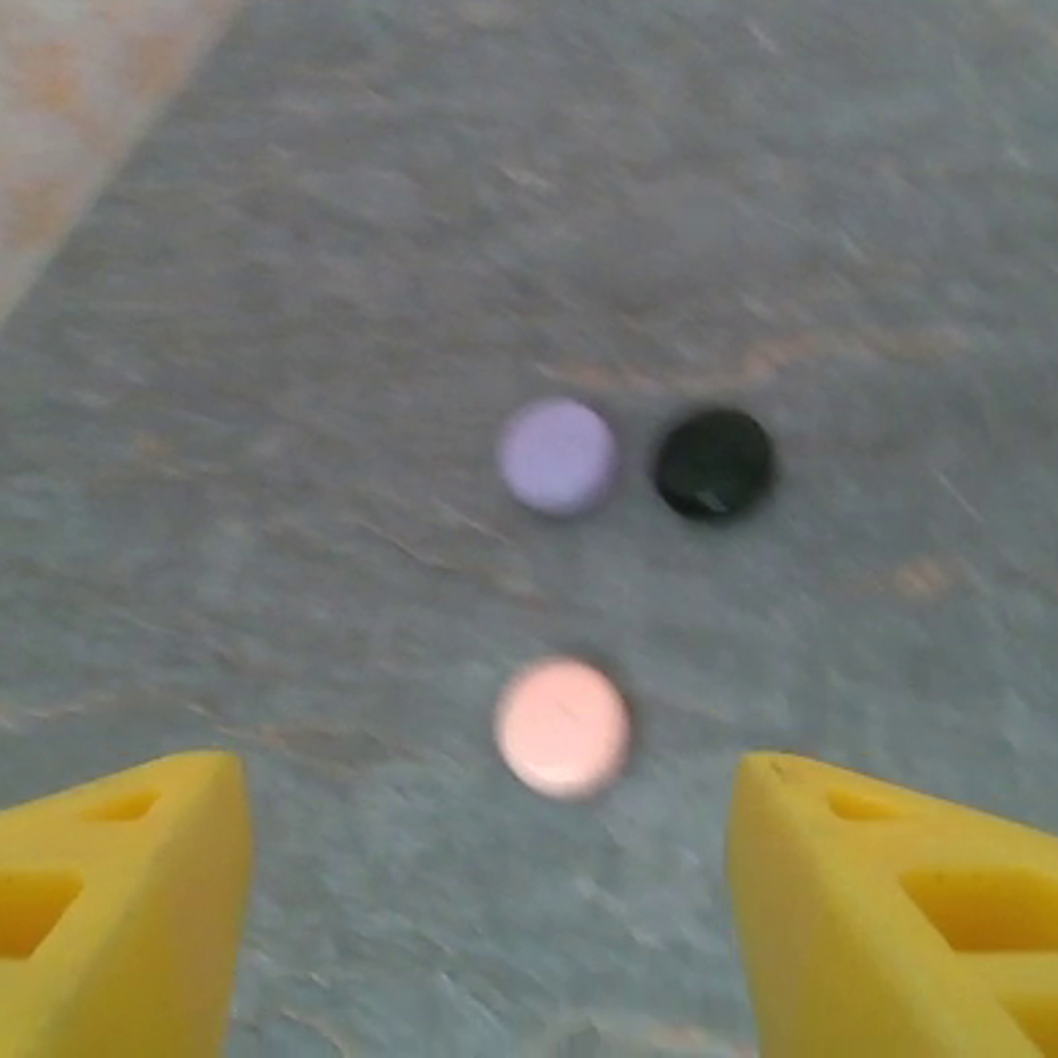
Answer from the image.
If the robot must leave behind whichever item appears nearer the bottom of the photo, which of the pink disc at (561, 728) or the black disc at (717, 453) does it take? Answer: the black disc
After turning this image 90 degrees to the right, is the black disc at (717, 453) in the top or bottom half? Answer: bottom
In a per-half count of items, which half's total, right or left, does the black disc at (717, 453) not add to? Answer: left
